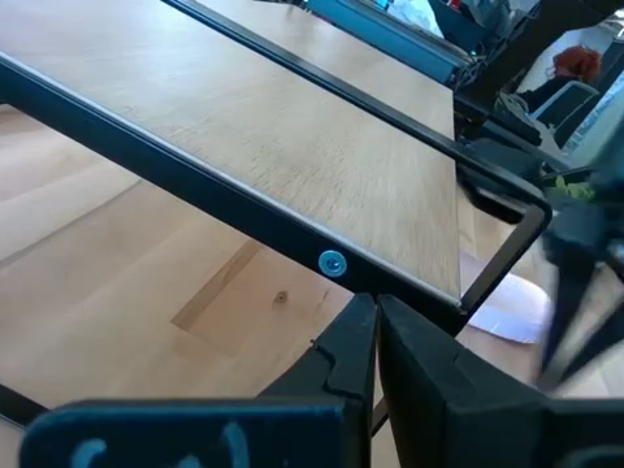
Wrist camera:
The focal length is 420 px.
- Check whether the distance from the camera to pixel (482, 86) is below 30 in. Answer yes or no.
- yes
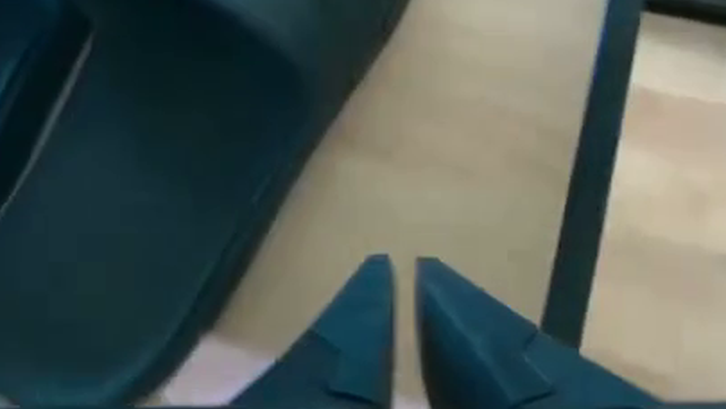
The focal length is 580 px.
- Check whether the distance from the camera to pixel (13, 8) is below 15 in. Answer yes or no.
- yes
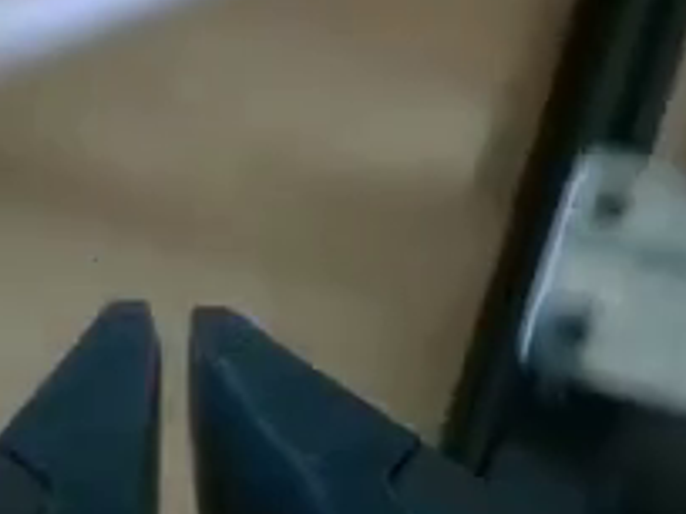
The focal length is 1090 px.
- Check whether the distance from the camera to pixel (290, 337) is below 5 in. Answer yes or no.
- no
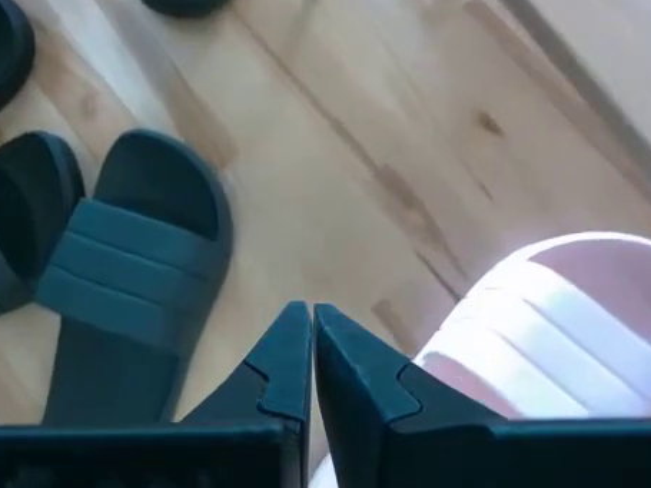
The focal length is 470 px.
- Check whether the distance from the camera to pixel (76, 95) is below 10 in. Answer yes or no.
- no
